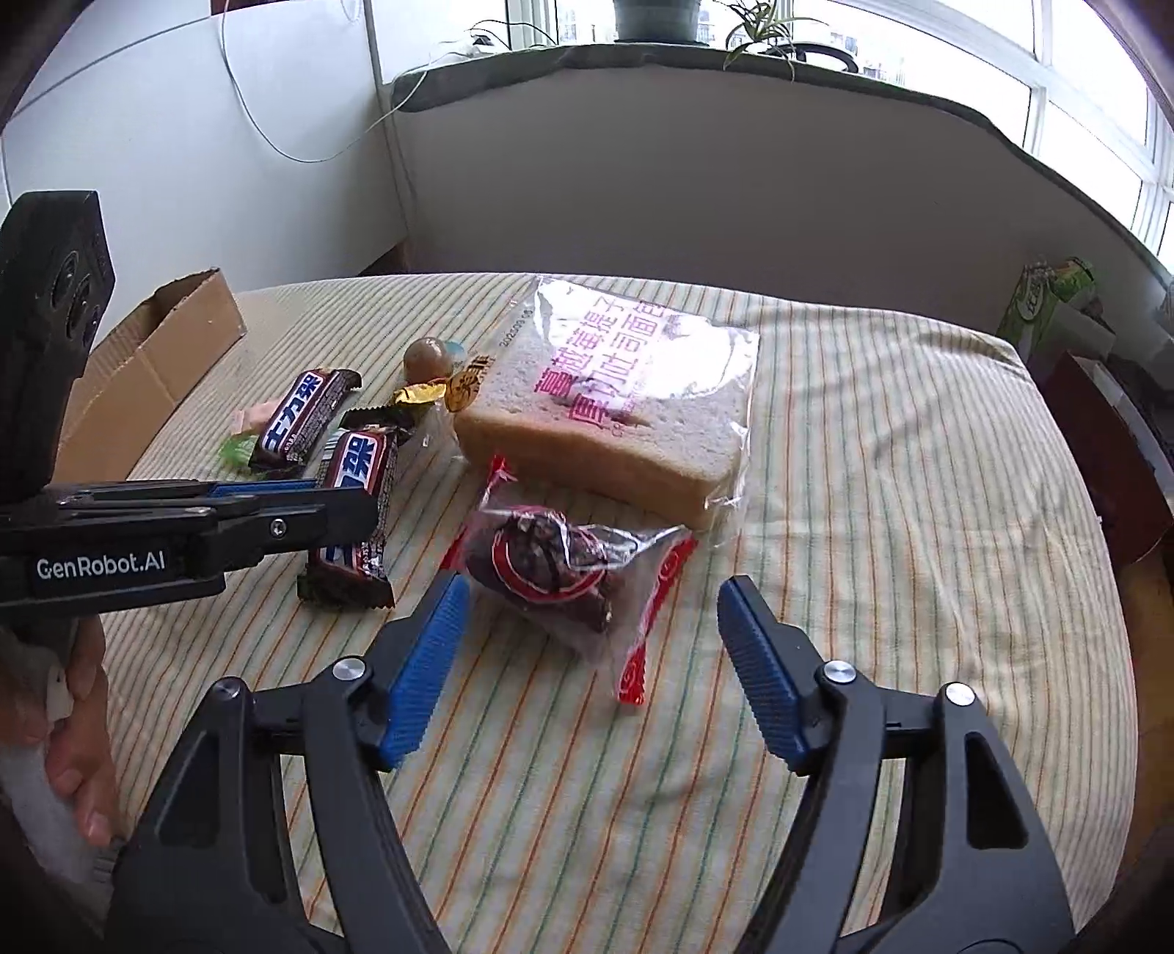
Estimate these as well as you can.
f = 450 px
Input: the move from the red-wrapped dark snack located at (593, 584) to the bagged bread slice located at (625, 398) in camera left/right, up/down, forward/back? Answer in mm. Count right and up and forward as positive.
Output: (11, 54, 33)
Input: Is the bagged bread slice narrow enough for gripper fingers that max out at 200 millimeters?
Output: yep
